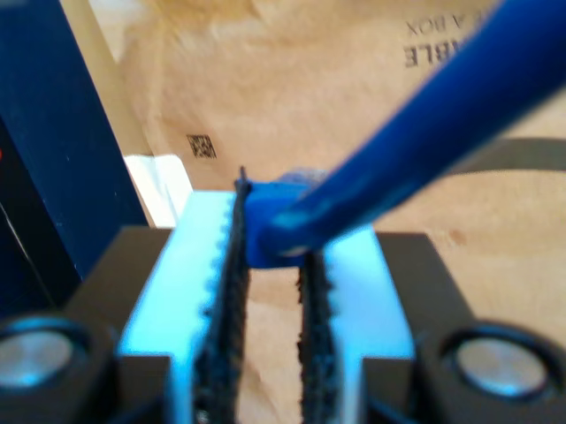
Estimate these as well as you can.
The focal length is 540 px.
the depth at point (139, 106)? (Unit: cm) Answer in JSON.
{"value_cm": 35.8}
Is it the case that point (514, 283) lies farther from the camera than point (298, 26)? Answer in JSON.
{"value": true}
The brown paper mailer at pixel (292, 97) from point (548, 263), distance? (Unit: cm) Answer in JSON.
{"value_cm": 20.9}
